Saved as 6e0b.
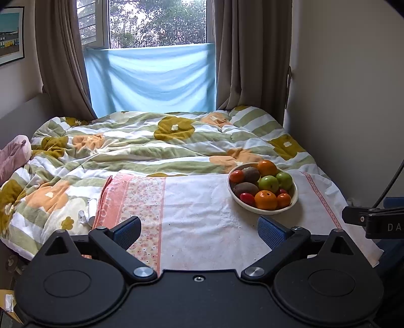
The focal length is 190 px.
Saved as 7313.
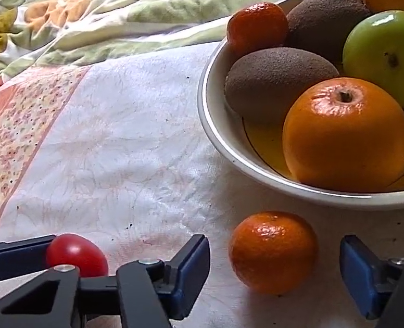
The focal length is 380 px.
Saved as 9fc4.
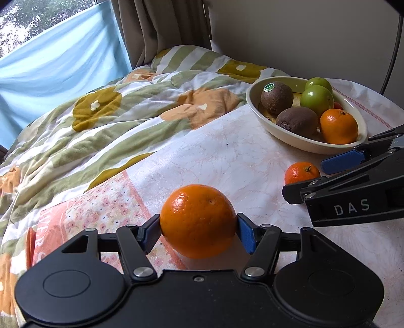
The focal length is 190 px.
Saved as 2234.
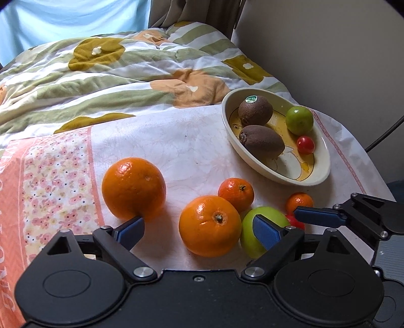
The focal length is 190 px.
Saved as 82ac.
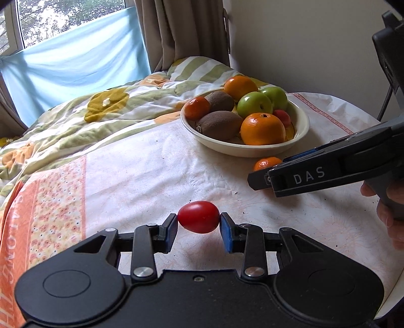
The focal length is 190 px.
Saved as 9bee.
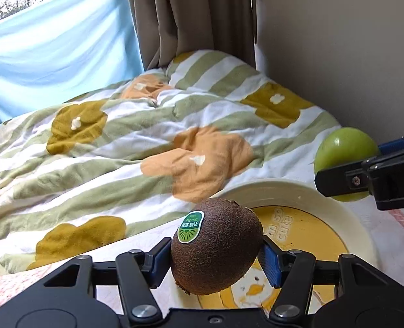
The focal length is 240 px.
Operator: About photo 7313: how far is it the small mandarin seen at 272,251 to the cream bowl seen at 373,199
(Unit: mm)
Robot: ~45 mm
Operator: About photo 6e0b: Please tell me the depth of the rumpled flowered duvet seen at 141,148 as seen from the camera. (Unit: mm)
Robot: ~986 mm
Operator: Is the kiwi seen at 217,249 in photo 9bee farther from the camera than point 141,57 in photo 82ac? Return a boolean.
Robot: False
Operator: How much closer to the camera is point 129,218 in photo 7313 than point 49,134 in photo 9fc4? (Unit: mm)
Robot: 441 mm
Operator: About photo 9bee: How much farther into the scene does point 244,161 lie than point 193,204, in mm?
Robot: ~91 mm
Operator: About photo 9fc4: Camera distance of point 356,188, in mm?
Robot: ~65 mm
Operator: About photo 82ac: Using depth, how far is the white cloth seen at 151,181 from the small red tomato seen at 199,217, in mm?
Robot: ~110 mm
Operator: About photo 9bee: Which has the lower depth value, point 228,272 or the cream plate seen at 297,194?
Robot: Point 228,272
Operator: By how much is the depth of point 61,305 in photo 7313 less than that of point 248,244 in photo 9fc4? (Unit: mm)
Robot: 31 mm
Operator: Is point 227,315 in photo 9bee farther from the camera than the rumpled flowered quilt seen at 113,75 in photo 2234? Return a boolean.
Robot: False
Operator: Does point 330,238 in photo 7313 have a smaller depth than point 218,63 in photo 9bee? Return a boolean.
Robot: True
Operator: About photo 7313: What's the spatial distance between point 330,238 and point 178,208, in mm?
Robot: ~86 mm
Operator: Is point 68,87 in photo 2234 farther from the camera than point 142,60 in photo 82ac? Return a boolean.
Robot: False
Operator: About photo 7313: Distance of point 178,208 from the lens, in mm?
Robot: ~218 mm
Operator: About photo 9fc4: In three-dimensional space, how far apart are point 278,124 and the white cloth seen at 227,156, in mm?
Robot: ~78 mm
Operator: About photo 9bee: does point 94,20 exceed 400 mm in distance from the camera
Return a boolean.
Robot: True
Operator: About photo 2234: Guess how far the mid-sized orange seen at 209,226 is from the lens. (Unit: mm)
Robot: ~151 mm
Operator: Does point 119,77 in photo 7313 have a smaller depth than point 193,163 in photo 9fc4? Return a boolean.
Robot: False
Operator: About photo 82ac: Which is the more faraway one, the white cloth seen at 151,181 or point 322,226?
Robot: The white cloth seen at 151,181
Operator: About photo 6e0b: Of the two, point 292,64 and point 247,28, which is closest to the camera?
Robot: Point 247,28
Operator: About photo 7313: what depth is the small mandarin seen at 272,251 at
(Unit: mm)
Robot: ~149 mm
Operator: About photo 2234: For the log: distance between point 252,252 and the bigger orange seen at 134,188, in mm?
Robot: ~120 mm
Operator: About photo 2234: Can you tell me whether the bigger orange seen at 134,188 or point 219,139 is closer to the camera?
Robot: The bigger orange seen at 134,188
